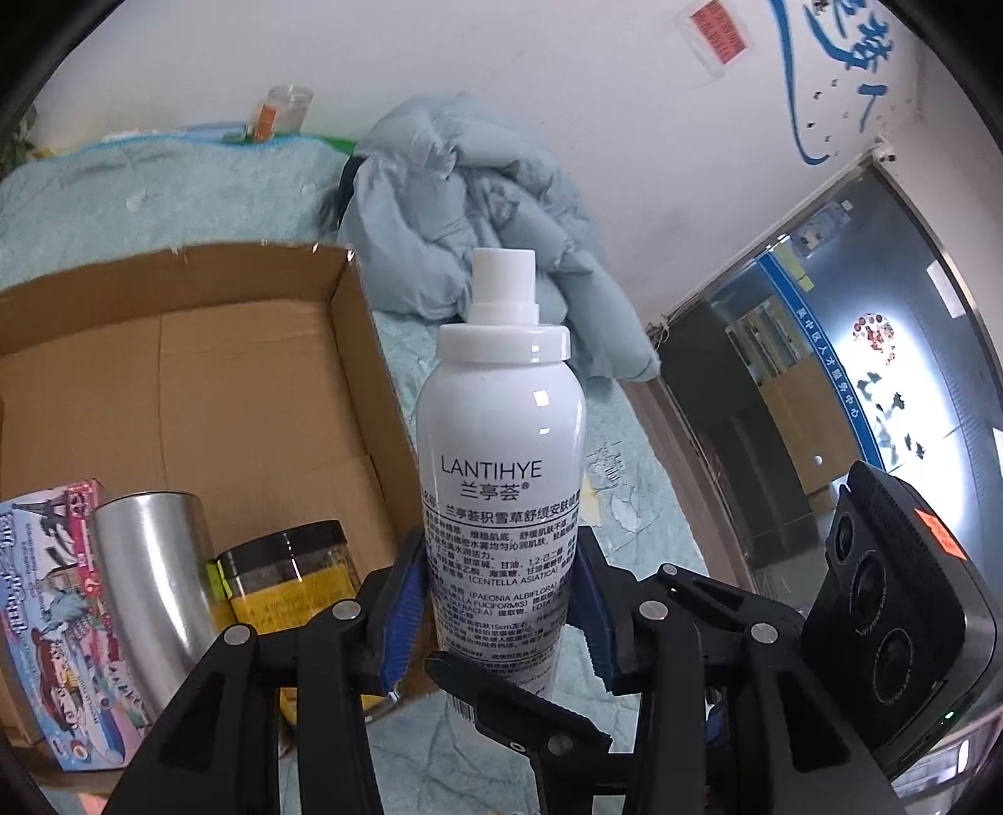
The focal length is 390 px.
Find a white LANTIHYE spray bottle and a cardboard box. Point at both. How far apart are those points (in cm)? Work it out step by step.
White LANTIHYE spray bottle: at (503, 403), depth ≈ 8.2 cm
Cardboard box: at (227, 375), depth ≈ 25.8 cm
Gap in the image plane ≈ 22.9 cm
Depth gap = 25.8 - 8.2 = 17.6 cm
Total distance = √(gap in the image plane² + depth gap²) = √(22.9² + 17.6²) = 28.9 cm
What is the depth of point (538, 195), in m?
0.401
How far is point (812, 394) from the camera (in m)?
1.618
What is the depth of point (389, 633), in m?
0.073
